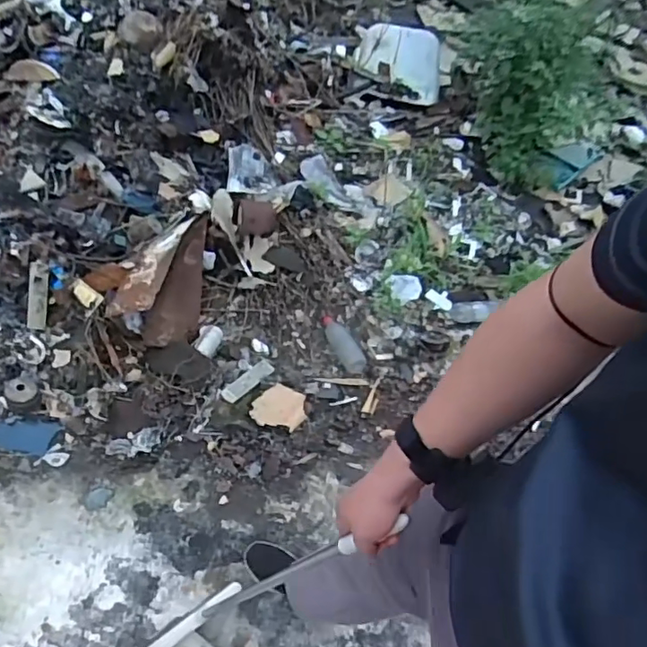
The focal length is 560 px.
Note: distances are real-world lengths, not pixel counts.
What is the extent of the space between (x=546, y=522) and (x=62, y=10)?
2777mm

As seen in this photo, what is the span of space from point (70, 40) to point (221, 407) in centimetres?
166.7

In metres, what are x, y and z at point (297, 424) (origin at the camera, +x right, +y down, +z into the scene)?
(-0.085, 0.313, 1.654)

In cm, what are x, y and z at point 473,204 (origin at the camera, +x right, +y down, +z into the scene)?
(59.5, -44.9, 251.7)

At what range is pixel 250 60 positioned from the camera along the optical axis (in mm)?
2502

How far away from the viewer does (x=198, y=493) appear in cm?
147.7

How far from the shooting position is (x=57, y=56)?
227.8cm

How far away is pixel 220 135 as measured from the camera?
226.1 cm

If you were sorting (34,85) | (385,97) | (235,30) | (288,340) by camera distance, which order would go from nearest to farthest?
(288,340) < (34,85) < (235,30) < (385,97)

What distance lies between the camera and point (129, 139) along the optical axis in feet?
6.769

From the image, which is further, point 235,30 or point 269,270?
point 235,30

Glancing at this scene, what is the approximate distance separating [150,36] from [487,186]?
1475 millimetres

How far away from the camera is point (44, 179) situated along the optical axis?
1905mm

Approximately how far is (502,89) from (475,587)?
100.23 inches

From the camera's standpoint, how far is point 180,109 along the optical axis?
224.6 centimetres

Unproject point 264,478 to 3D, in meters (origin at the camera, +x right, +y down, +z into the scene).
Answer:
(-0.172, 0.451, 1.538)

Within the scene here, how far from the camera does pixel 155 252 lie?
70.20 inches

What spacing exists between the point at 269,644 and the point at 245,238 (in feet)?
4.293

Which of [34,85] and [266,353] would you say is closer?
[266,353]

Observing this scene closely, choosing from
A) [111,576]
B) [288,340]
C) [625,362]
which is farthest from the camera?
[288,340]

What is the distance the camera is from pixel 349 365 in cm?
185.8

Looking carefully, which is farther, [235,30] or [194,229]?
[235,30]

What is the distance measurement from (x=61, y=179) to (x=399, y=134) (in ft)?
4.820
